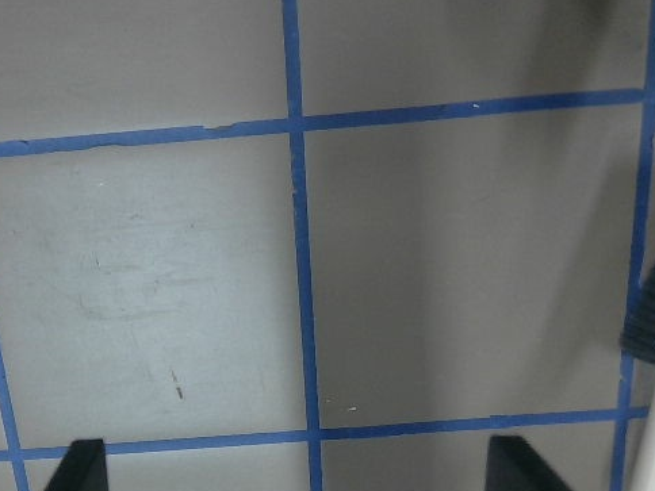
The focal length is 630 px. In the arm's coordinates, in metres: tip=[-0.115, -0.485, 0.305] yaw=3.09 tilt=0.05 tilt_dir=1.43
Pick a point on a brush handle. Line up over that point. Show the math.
Brush handle: pixel (651, 487)
Where the gripper would land: (279, 237)
Gap right in the picture ≈ 0.262 m
Gap up in the picture ≈ -0.178 m
Picture right, in the arm's axes = (cos(yaw), sin(yaw)) = (cos(3.09), sin(3.09)) = (-0.999, 0.052)
Picture up, in the arm's axes = (-sin(yaw), cos(yaw)) = (-0.052, -0.999)
Move = gap right × picture right + gap up × picture up = 0.262 × (-0.999, 0.052) + (-0.178) × (-0.052, -0.999) = (-0.252, 0.191) m
New position = tip + move = (-0.115, -0.485) + (-0.252, 0.191) = (-0.367, -0.294) m
Length of the move = √((-0.252)² + 0.191²) = 0.316 m
Lined up before the move (within 0.02 m)? 0.316 ≥ 0.02, so no
